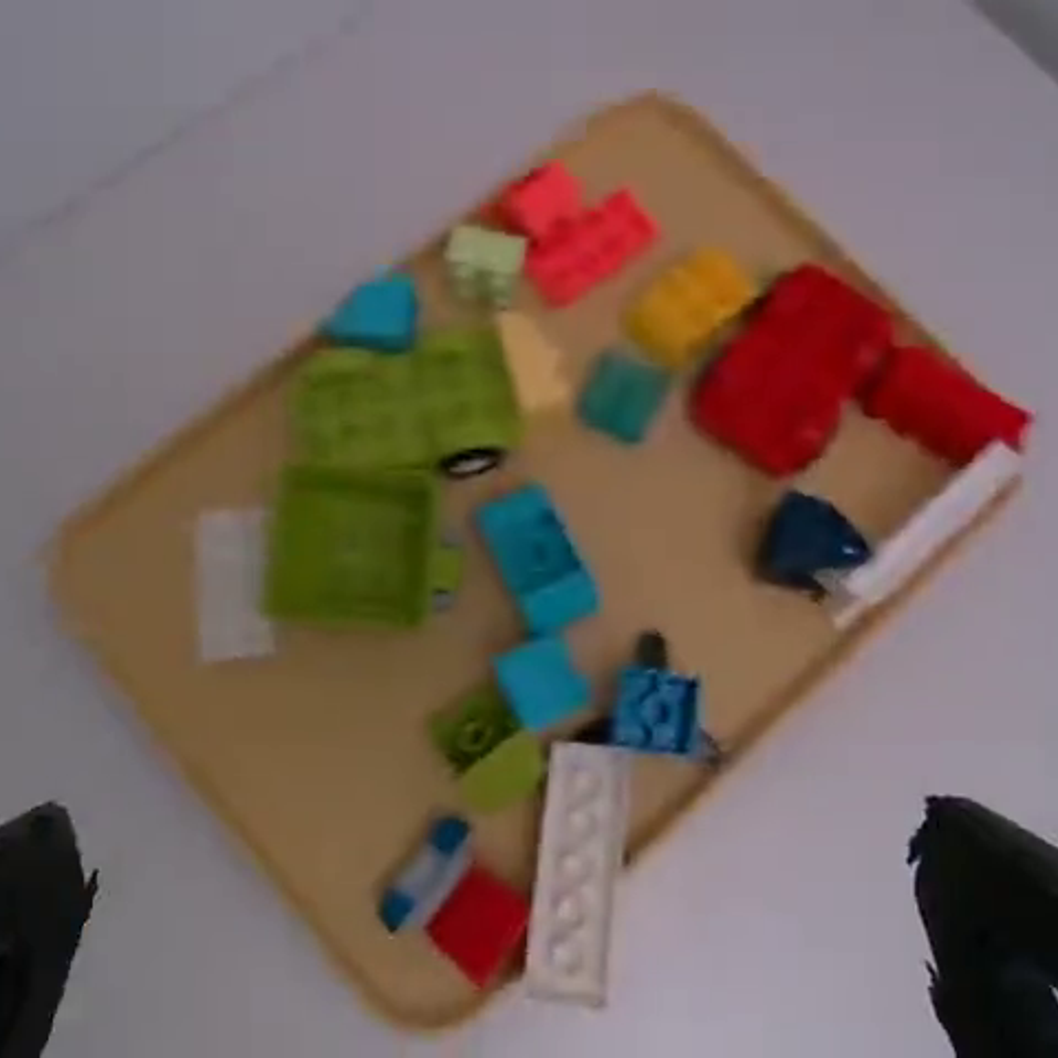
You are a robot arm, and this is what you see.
Query: Teleop here, how wide is the white plate so I can set the jaws? Report lengths in inches.
Result: About 1.3 in.
Query: how long the yellow block is? Report lengths in inches.
Result: About 2.4 in.
Query: Find the depth of the yellow block. Report lengths in inches.
Result: About 15.4 in.
Query: Work out how far the yellow block at (691, 305) is from the white plate at (578, 873). Report lengths in inches.
Result: About 9.8 in.
Query: How long is it, the white plate? Report lengths in inches.
Result: About 3.7 in.
